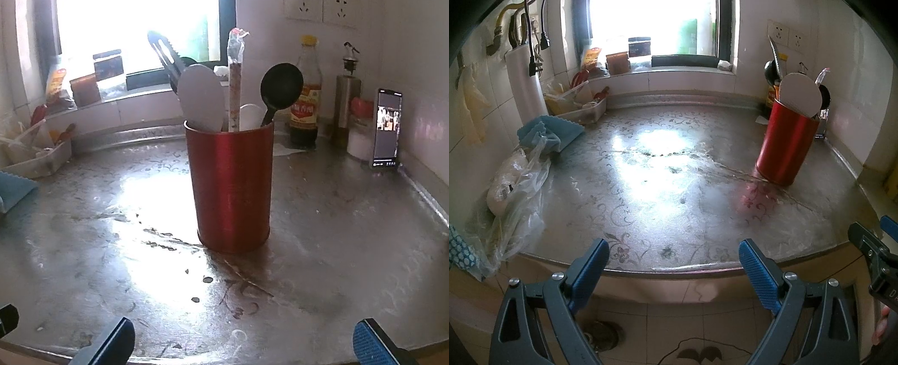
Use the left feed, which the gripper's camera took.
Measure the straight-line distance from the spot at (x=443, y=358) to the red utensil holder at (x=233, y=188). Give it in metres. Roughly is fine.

0.29 m.

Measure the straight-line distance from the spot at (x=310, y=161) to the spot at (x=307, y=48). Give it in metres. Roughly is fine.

0.25 m.

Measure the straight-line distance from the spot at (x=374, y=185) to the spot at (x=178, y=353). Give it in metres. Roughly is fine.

0.40 m.

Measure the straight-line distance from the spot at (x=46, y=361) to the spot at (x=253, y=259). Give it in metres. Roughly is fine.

0.26 m.

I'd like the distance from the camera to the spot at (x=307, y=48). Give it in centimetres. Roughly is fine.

49 cm.

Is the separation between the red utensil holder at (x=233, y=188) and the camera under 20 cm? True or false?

False.

